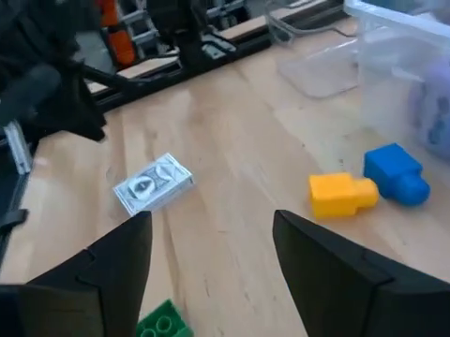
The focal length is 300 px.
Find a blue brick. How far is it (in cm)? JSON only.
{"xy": [392, 168], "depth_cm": 27.9}
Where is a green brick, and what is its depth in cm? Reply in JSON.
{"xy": [160, 321], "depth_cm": 25.5}
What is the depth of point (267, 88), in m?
0.499
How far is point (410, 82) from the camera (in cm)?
26.6
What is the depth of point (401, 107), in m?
0.296
